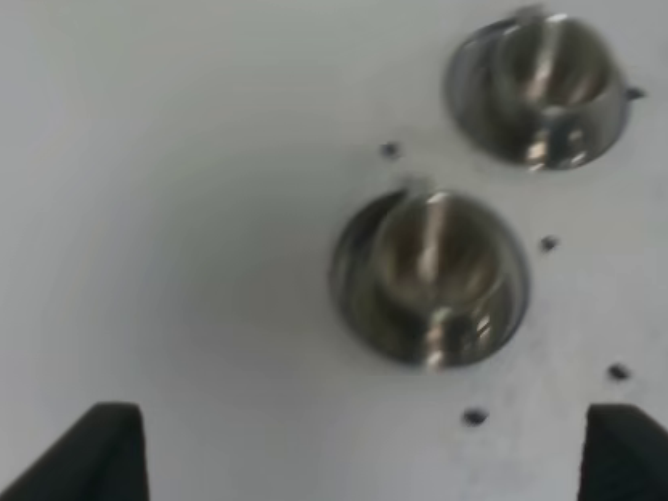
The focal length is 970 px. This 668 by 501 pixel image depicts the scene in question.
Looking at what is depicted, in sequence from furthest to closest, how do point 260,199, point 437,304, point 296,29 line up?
1. point 296,29
2. point 260,199
3. point 437,304

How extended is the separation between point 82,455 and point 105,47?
44.3 centimetres

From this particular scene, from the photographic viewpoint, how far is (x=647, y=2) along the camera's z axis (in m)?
0.546

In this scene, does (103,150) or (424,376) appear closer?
(424,376)

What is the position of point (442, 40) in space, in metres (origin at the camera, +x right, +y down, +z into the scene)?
(0.059, -0.115, 0.529)

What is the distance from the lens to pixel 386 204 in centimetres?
47.9

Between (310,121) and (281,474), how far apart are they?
18.1cm

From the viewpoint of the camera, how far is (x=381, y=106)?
51.0cm

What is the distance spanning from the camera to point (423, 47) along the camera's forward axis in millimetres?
526

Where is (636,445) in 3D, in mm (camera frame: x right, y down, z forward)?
(33, 21, 107)

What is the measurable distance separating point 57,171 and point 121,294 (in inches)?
2.96

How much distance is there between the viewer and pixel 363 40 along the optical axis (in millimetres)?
527

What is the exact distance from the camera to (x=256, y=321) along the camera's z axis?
0.459 m

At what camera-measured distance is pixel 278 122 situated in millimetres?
504

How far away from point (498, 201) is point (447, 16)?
116 mm

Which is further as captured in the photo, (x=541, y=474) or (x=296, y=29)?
(x=296, y=29)

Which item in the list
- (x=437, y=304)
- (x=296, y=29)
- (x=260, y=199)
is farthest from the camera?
(x=296, y=29)

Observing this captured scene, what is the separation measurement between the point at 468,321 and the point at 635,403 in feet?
0.276

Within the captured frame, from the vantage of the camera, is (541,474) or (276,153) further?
(276,153)

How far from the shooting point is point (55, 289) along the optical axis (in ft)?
1.514

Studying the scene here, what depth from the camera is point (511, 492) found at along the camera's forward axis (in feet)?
1.419

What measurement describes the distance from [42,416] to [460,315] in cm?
19.1

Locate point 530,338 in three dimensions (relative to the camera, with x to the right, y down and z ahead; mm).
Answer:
(93, 41, 462)
